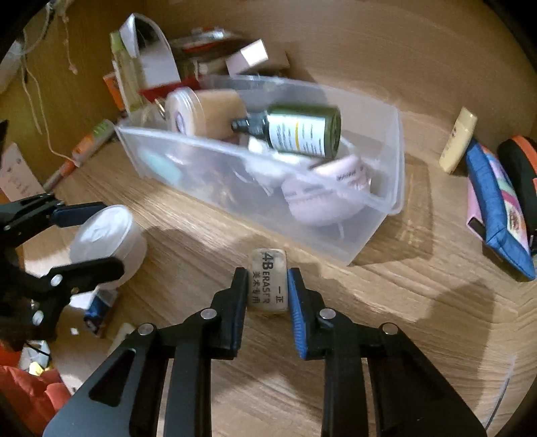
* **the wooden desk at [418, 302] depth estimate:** 120 mm
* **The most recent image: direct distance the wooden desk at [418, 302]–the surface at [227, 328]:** 143 mm
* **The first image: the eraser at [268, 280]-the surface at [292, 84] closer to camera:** The eraser at [268, 280]
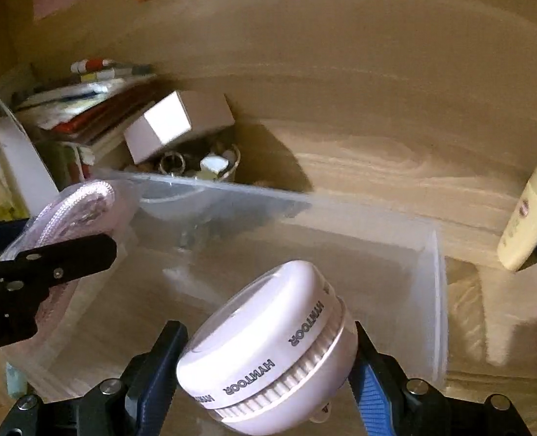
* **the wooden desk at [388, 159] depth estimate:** 252 mm
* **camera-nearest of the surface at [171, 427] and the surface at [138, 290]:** The surface at [171, 427]
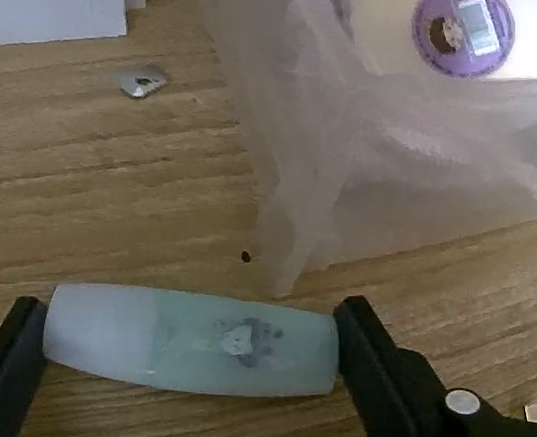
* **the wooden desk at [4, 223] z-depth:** 135 mm
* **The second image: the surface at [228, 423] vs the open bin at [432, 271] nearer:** The surface at [228, 423]
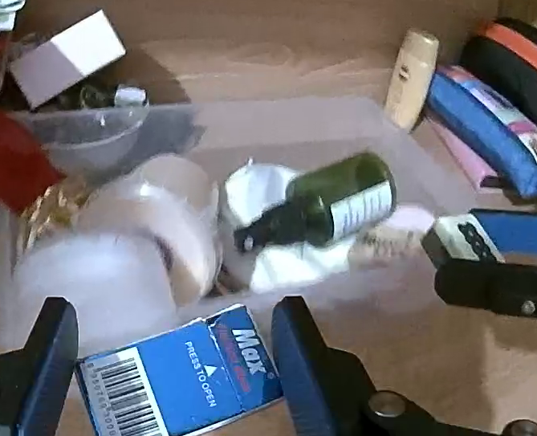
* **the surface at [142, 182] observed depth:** 205 mm
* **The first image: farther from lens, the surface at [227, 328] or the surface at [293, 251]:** The surface at [293, 251]
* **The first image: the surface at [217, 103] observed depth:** 163 mm
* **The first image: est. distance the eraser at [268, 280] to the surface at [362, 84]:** 306 mm
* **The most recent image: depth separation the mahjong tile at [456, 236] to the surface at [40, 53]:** 84 mm
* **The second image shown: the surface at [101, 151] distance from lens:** 227 mm
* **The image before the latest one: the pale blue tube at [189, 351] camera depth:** 109 mm
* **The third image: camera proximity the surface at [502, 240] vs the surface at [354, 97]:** The surface at [354, 97]
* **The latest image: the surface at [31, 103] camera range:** 284 mm
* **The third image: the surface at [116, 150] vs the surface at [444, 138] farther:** The surface at [116, 150]
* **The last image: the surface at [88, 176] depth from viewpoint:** 307 mm
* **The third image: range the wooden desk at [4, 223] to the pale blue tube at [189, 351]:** 75 mm
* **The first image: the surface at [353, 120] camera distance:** 198 mm
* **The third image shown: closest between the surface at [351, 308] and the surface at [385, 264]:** The surface at [351, 308]
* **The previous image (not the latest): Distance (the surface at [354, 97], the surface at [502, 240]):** 115 mm
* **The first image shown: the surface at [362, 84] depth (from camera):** 236 mm
